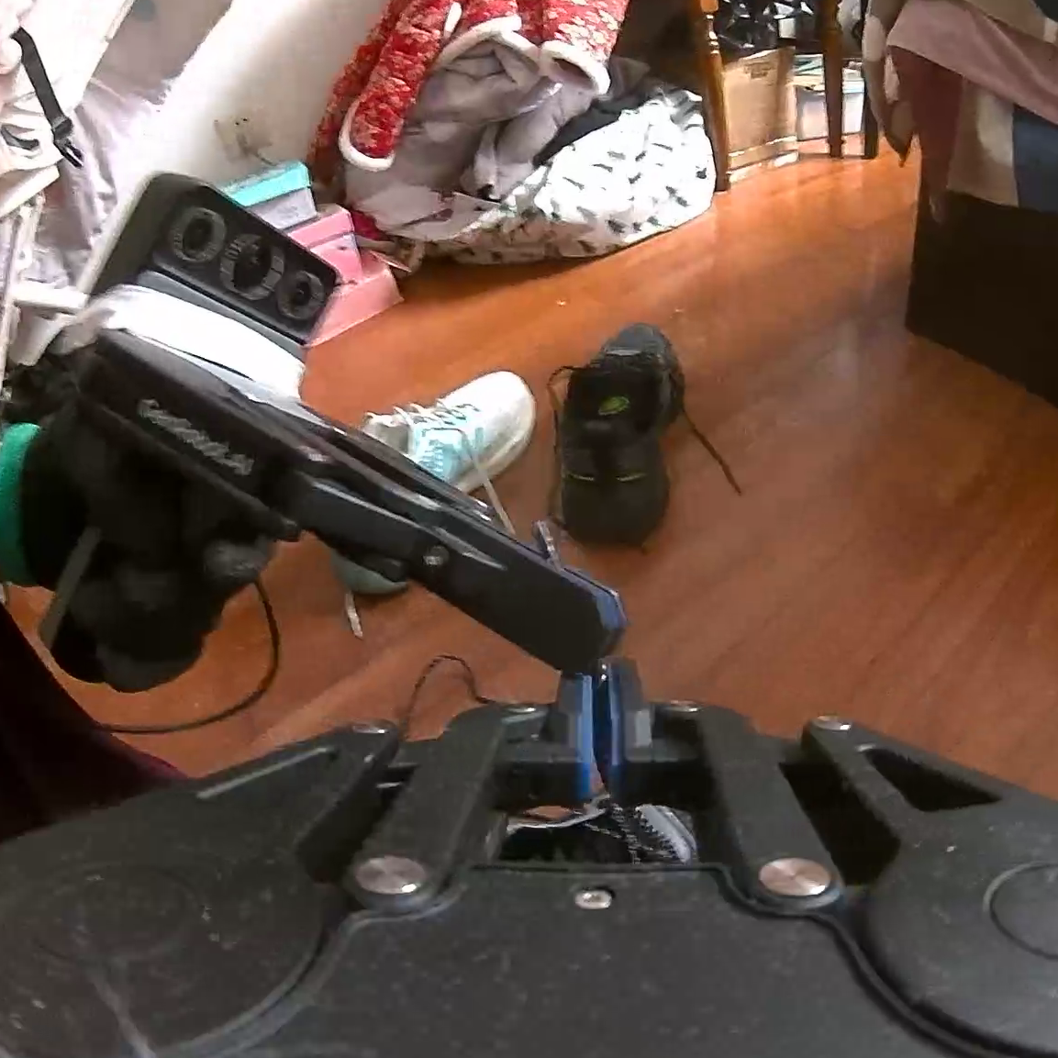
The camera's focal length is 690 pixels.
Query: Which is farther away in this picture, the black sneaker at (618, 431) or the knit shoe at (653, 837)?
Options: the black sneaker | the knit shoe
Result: the black sneaker
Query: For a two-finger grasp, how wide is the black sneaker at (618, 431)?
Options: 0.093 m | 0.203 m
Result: 0.093 m
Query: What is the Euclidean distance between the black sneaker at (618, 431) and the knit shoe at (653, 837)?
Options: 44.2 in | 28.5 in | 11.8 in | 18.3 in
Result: 11.8 in
